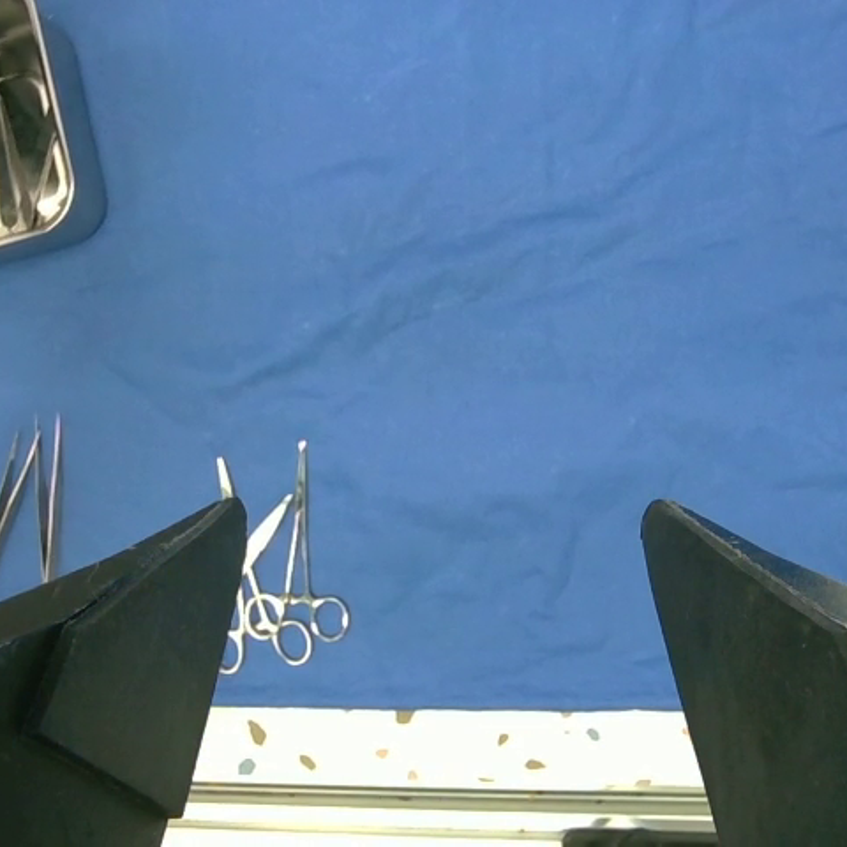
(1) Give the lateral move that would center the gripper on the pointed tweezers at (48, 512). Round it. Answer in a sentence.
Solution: Measured left/right from the fingertips, the pointed tweezers at (48, 512) sits 27 cm to the left.
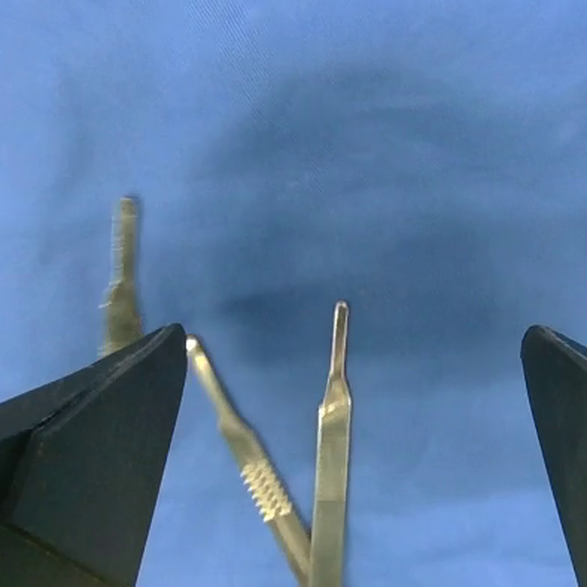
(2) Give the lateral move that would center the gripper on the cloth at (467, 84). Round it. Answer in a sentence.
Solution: Measured left/right from the fingertips, the cloth at (467, 84) sits 3 cm to the right.
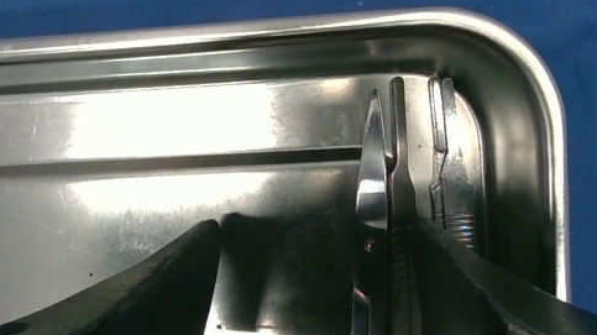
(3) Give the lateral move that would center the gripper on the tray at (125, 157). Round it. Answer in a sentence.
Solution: Measured left/right from the fingertips, the tray at (125, 157) sits 6 cm to the left.
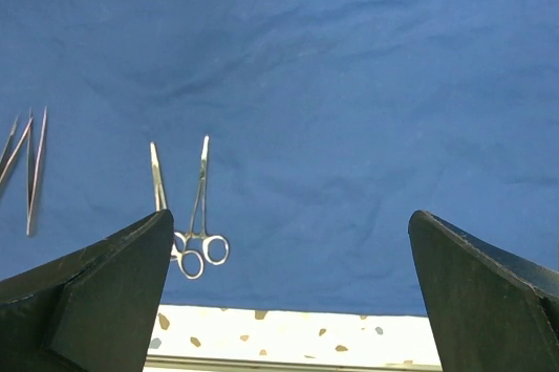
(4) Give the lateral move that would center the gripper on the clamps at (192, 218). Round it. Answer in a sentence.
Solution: Measured left/right from the fingertips, the clamps at (192, 218) sits 10 cm to the left.
